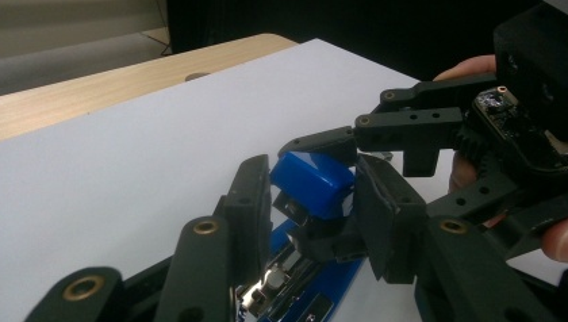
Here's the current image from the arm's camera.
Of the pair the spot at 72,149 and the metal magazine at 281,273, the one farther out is the spot at 72,149.
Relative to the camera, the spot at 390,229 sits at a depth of 0.071 m.
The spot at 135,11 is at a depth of 1.372 m.
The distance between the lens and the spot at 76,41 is 1.226 m.
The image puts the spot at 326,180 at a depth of 0.096 m.
